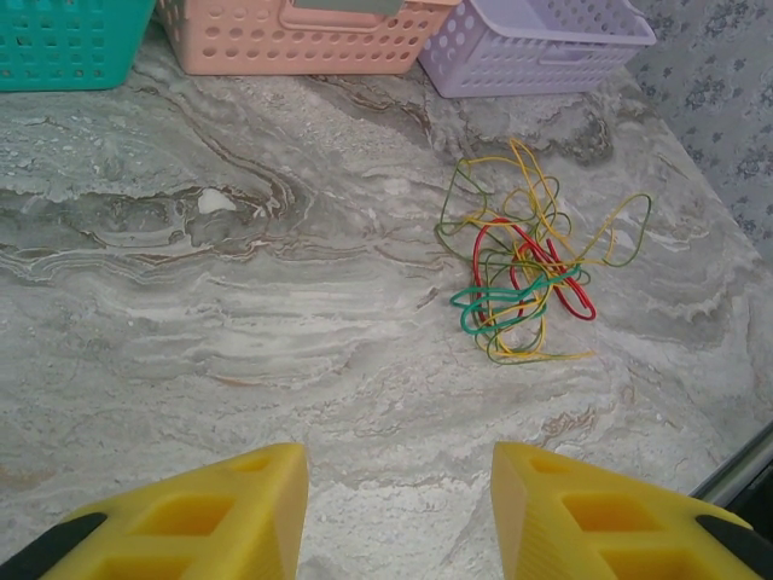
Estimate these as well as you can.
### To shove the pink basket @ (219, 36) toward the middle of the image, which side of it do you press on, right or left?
left

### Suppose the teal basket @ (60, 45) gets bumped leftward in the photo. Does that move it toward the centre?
no

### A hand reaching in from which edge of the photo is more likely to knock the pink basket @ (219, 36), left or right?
left

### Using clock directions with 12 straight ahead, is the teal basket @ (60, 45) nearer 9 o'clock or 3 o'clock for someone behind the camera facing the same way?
9 o'clock

